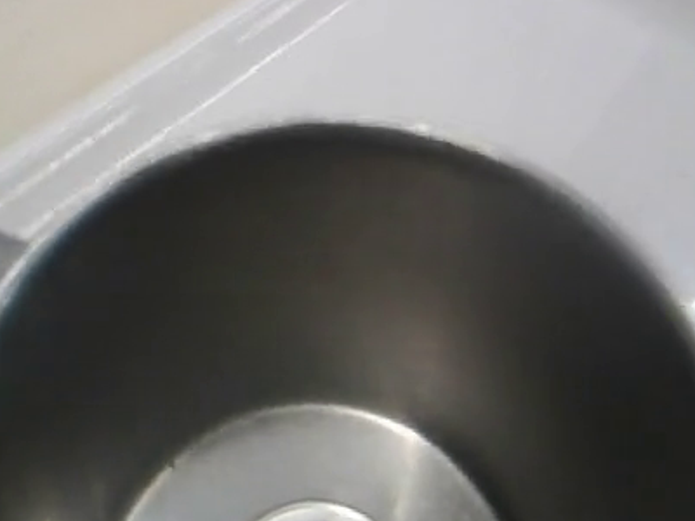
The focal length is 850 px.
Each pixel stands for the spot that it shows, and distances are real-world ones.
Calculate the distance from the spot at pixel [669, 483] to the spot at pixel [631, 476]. 0.7cm.
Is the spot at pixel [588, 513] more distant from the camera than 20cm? No.
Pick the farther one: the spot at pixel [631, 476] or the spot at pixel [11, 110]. The spot at pixel [11, 110].
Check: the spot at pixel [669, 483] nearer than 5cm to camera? No.
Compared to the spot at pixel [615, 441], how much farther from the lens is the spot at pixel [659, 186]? 12.2cm.
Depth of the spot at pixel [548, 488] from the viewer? 12.3cm.
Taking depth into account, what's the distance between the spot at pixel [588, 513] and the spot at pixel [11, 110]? 18.5cm.
